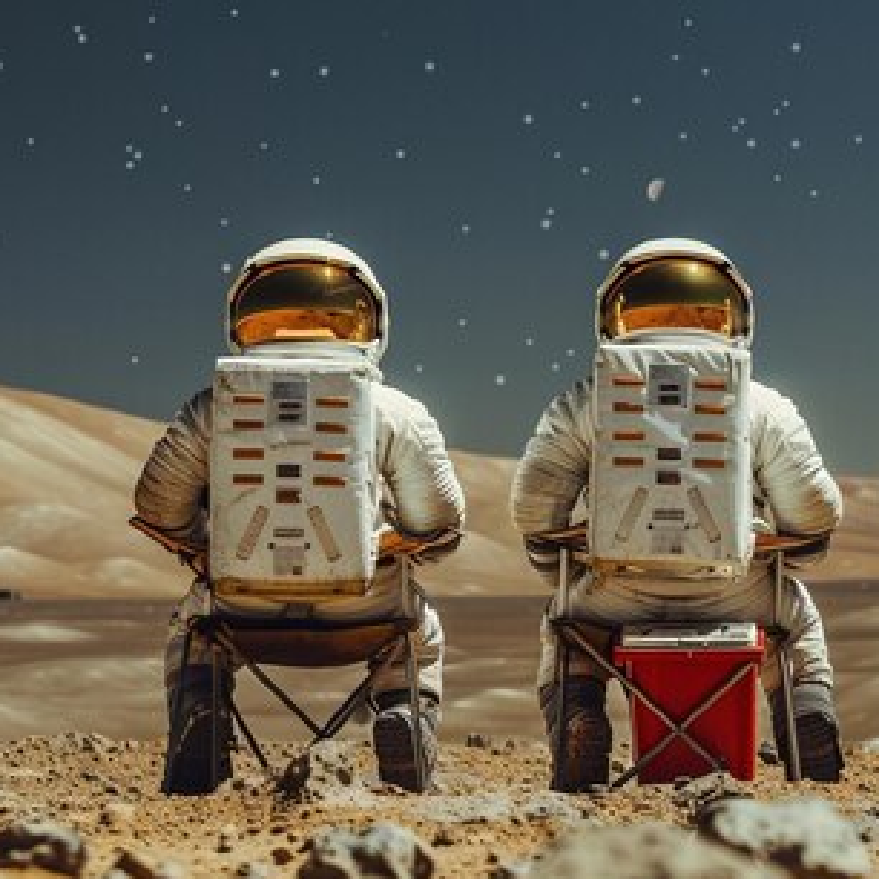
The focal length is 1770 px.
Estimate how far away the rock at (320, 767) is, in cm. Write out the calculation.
Opposite edges: (273, 781), (357, 762)
True span ≈ 21.7 cm
Apparent span = √((357 − 273)² + (781 − 762)²) = 86 px
Depth = focal length × true span ÷ apparent span = 1770 × 21.7 ÷ 86 = 446.6 cm
